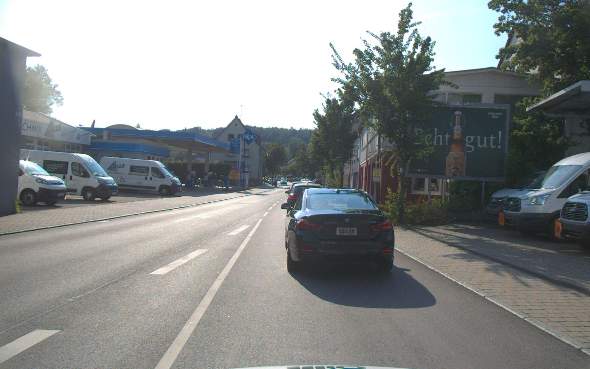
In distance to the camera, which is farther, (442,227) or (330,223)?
(442,227)

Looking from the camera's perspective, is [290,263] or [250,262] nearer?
[290,263]

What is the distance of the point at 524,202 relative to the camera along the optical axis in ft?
44.2

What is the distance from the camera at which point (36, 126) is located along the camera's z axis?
32403 millimetres

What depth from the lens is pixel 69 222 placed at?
52.9ft

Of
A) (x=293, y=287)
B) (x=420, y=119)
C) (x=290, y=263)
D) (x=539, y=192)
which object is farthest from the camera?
(x=420, y=119)

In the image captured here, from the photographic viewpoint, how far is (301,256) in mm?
7356

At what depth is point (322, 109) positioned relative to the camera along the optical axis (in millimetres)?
36834

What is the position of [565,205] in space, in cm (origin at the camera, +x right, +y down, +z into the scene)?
(622, 54, 1162)

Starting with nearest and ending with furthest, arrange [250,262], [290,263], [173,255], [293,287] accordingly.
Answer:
[293,287] < [290,263] < [250,262] < [173,255]

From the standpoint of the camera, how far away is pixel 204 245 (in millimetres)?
11489

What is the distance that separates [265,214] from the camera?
2256 centimetres

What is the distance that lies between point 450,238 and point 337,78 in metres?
7.56

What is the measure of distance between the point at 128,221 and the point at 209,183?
51.4m

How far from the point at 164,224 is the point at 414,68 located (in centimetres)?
963

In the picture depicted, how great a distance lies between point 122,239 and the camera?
12.4 metres

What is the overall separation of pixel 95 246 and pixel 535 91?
22.0 m

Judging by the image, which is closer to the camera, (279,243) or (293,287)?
(293,287)

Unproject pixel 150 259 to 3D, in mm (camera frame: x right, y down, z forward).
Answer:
(-2816, 1409, 9343)

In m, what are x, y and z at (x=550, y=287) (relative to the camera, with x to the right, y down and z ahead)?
(3.68, 1.48, 7.28)

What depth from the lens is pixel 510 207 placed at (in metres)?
14.3

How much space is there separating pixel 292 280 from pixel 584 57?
1771 centimetres

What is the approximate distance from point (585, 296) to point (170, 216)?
16114 mm
